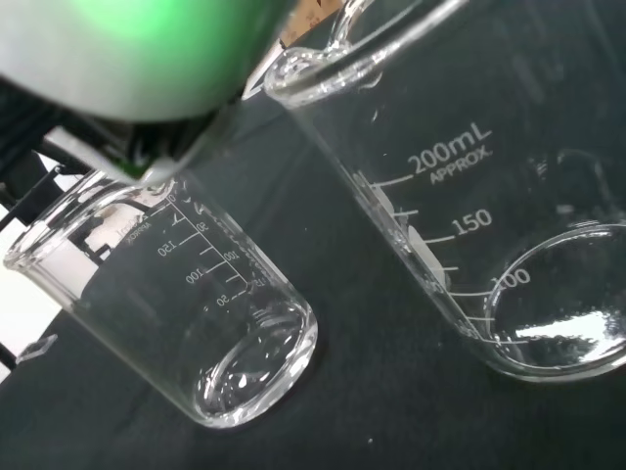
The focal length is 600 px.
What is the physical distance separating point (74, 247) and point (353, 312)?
0.10 meters

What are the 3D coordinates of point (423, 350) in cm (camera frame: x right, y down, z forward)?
(3.3, 3.6, 18.6)

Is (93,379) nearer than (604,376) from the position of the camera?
No

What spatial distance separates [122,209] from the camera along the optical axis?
194mm

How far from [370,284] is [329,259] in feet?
0.14

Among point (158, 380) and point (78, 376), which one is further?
point (78, 376)

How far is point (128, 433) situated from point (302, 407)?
10.5 cm

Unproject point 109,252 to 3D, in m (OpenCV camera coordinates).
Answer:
(-0.068, 0.005, 0.199)

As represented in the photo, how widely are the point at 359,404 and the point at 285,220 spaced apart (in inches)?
6.78

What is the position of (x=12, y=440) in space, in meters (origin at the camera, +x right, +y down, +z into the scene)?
(-0.176, 0.119, 0.349)

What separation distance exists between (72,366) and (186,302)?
179 millimetres

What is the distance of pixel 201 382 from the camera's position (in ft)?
0.80

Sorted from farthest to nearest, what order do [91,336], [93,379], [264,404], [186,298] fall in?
[91,336] > [93,379] > [186,298] > [264,404]

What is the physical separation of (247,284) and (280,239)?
78mm

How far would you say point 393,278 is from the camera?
227 millimetres

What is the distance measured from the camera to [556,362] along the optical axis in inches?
5.79

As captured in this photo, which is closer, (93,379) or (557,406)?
(557,406)

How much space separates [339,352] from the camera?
212 millimetres

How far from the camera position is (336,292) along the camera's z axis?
0.806ft

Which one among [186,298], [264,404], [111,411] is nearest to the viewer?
[264,404]

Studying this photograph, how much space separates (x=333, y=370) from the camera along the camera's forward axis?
20.7 cm

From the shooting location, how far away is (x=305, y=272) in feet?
0.91

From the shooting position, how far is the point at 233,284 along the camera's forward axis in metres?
0.25
